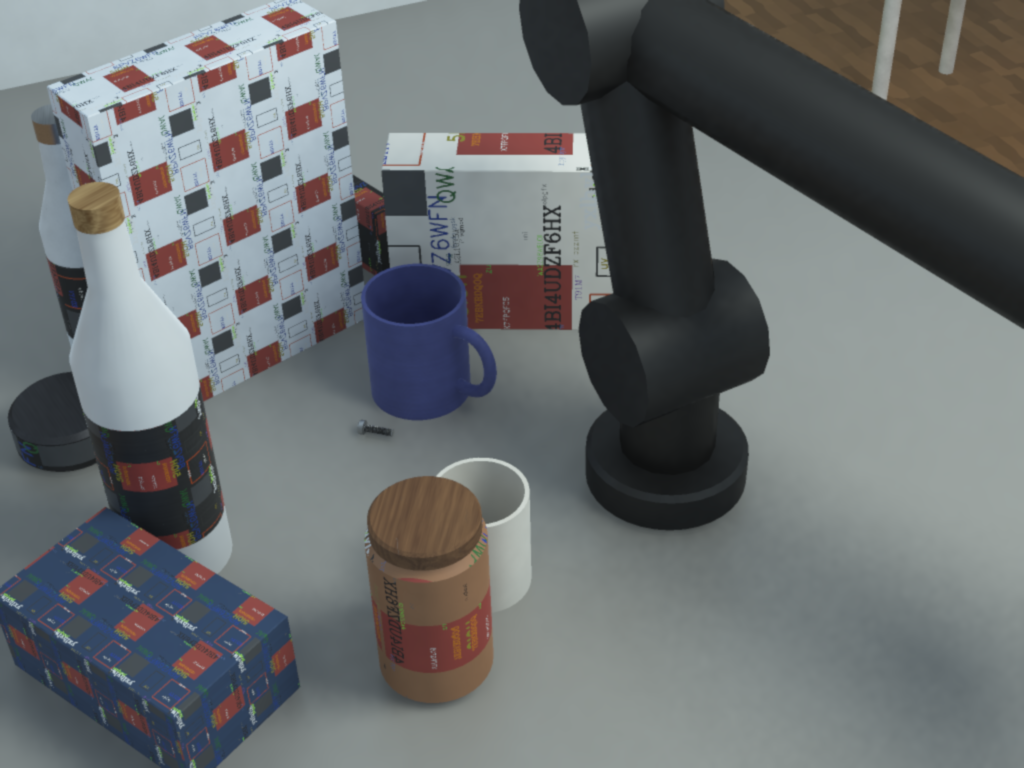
the can located at (51, 425) distance from viewpoint:
113.6 centimetres
Euclidean distance the can located at (51, 425) to the spot at (600, 383):
41.6 centimetres
lens-to-box located at (500, 222) distance:
119.9 centimetres
far object the spot at (934, 244) vs the spot at (203, 149):
The spot at (203, 149)
estimated depth of the mug located at (421, 352):
114.0 centimetres
